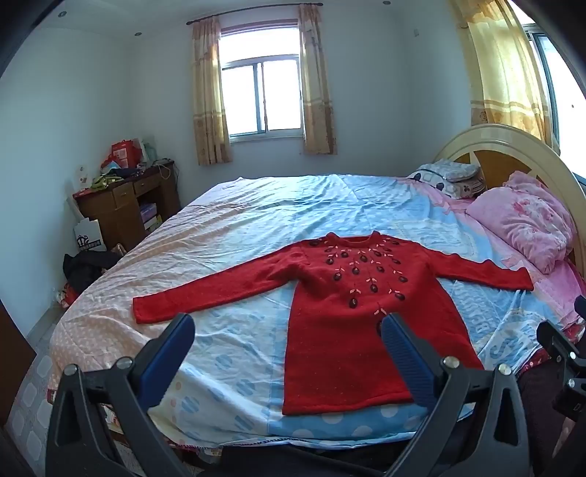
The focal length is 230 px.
In terms of distance from the camera, does the spot at column 353, row 325 exceed the spot at column 154, row 353? Answer: yes
Where in the image do you see the bed sheet, and how far from the camera (in feet)? Answer: column 256, row 220, 2.8ft
Find a wooden desk. Give the pixel, then the depth in feet. Answer: column 125, row 202, 5.0ft
Find the small red knitted sweater. Give the pixel, then the depth in feet. Answer: column 344, row 316, 1.3ft
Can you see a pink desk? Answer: no
